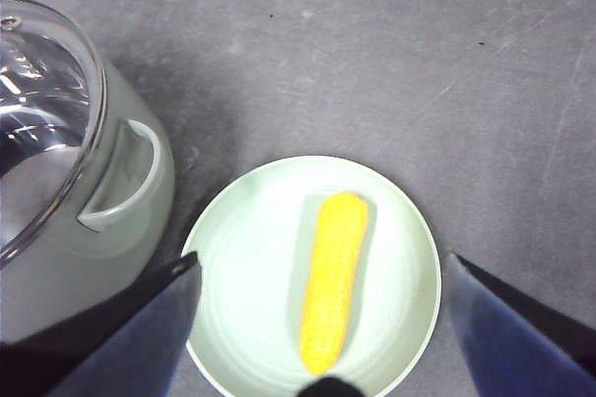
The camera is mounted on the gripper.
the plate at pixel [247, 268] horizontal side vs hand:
Left
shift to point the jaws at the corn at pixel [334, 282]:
Right: 0.3 in / down: 4.4 in
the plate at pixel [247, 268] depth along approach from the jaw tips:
7.7 in
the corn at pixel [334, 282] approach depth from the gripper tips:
6.0 in
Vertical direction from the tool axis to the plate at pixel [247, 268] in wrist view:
Down
